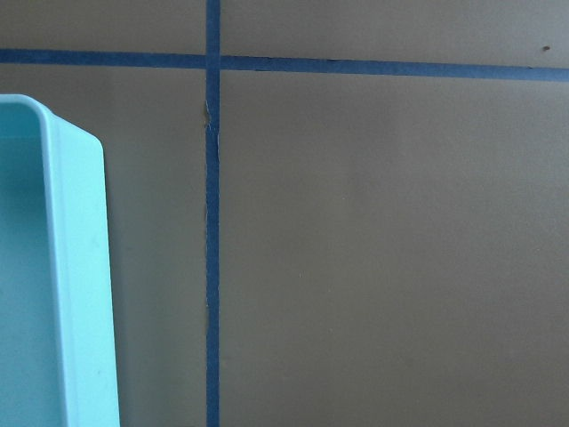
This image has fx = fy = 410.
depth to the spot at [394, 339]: 33.5 cm
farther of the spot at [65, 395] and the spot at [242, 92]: the spot at [242, 92]
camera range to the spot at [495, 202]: 33.2 cm
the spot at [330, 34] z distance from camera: 31.0 cm
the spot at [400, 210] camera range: 32.6 cm
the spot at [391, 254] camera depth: 32.8 cm
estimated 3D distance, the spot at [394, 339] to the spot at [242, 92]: 22.9 cm
